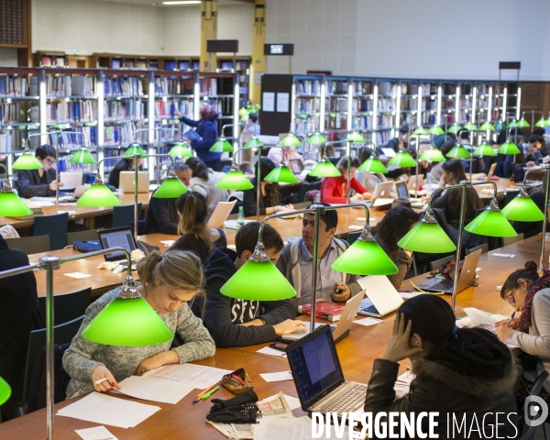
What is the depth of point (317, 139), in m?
10.62
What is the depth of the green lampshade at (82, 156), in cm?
760.2
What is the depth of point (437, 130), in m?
11.75
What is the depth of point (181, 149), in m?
8.88
